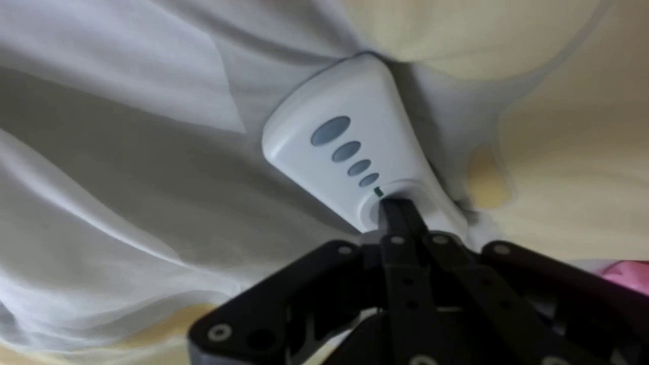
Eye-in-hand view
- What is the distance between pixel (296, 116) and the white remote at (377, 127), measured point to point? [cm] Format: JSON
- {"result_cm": 2.9}
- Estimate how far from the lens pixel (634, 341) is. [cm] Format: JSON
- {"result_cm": 8.8}
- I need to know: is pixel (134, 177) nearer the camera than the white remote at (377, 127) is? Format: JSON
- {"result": false}
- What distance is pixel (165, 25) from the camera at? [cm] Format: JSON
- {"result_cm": 11.6}
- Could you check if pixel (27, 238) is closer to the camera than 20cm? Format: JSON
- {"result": true}
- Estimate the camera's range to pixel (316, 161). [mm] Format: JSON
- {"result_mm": 143}
